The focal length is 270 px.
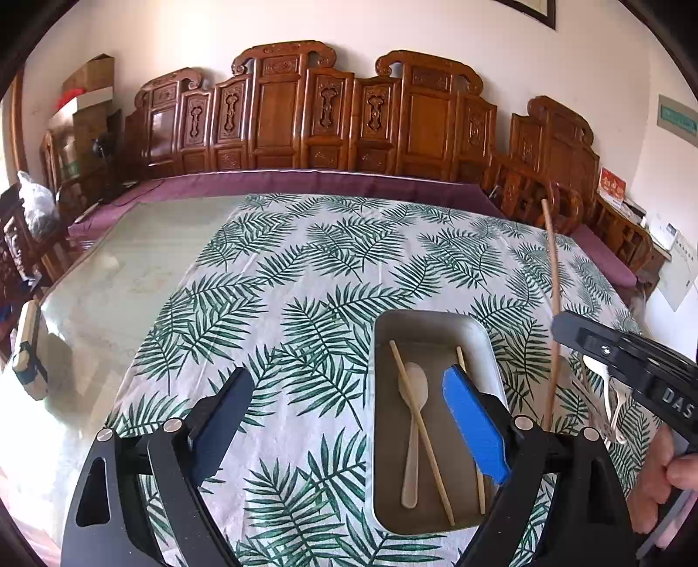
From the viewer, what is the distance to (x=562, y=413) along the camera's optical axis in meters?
0.226

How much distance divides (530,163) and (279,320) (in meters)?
1.431

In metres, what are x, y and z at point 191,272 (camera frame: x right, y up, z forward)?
(-0.248, 0.039, 0.371)

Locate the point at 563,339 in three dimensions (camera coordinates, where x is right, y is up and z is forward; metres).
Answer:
(0.122, -0.024, 0.114)

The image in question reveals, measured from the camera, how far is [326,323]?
0.314 meters

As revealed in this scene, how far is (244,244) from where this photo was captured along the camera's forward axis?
0.434 meters

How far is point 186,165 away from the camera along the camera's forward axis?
1110 millimetres

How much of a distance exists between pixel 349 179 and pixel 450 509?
3.495ft

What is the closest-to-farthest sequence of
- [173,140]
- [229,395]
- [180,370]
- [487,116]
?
[229,395] < [180,370] < [487,116] < [173,140]

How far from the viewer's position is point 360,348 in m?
0.294

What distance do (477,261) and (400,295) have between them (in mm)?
190

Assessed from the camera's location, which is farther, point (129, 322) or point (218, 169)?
point (218, 169)

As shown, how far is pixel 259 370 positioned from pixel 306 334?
0.227ft

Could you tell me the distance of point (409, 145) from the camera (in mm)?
1053

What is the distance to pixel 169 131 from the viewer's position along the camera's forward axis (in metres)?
1.009

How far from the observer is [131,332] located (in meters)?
0.276

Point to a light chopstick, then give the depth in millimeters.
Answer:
(422, 431), 211 millimeters

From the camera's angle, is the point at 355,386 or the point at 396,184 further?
the point at 396,184

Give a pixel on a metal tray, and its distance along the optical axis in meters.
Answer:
(429, 325), 0.275 meters

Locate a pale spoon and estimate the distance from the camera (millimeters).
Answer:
(419, 385), 248 millimeters
